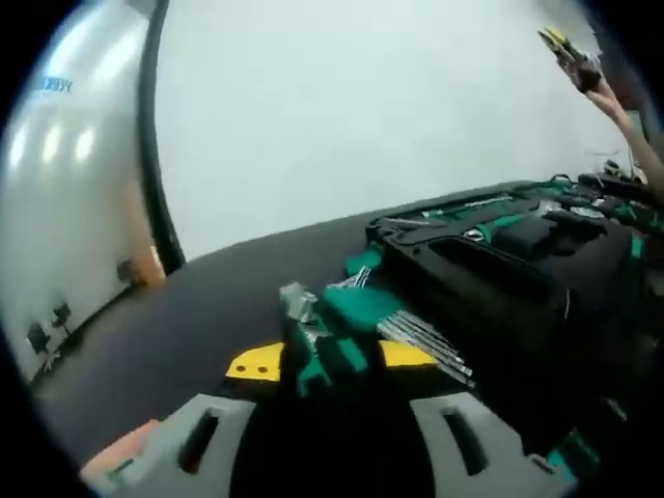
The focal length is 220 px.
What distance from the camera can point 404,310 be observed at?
0.410 ft

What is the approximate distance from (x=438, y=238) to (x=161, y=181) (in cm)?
69.4

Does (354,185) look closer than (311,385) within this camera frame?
No

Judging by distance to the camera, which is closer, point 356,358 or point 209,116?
point 356,358

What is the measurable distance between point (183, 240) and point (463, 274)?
67.3 centimetres

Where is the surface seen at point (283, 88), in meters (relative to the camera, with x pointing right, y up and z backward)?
(-0.135, 0.415, -0.448)

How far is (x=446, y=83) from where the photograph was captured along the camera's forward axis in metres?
0.465

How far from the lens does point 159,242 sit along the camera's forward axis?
0.486 metres

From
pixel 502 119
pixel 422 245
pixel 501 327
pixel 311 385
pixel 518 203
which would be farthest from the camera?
pixel 502 119

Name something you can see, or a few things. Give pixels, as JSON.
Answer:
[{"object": "black table", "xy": [197, 311]}, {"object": "toolbox", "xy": [498, 280]}]

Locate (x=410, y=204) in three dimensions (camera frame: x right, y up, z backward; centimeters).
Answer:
(18.6, 11.0, -52.1)

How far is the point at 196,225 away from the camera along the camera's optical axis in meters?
0.527

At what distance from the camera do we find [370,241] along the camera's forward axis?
0.243 metres

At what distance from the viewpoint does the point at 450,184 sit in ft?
1.844

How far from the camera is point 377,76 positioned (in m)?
0.456

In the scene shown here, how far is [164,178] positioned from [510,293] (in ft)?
2.424

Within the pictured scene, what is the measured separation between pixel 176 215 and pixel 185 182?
10.0cm

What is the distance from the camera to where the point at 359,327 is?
0.386 ft
